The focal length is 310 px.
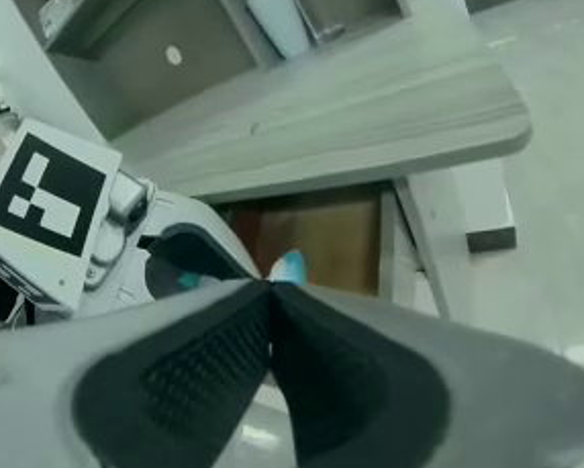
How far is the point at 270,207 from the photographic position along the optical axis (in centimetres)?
39.2

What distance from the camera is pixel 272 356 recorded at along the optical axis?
4.85 inches

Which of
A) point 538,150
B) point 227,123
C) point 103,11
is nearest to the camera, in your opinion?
point 227,123

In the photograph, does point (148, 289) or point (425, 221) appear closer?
point (148, 289)

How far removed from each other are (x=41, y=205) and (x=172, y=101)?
0.763 meters

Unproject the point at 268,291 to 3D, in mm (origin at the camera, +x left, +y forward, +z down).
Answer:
(8, 116, 21)

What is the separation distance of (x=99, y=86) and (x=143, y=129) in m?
0.292

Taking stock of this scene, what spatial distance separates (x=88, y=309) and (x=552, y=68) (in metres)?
1.832

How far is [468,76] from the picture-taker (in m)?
0.178

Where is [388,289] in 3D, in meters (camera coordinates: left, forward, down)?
(-0.071, 0.236, 0.043)

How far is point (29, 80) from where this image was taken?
36.81 inches

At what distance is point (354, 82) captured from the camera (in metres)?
0.265

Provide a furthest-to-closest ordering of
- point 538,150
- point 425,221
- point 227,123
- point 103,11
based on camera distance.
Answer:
point 538,150
point 103,11
point 227,123
point 425,221

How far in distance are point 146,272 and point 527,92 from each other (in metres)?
1.599

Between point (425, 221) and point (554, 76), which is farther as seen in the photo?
point (554, 76)

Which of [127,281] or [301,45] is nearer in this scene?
[127,281]

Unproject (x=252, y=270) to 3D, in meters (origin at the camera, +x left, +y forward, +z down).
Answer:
(0.030, 0.242, 0.028)

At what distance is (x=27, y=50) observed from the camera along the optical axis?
801 millimetres

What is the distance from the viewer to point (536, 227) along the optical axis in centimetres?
79.2

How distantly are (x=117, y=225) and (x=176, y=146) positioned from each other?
10.72 inches

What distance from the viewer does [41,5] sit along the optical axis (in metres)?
0.567

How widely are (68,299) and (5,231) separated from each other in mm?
42

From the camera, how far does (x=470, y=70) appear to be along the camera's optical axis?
0.595ft
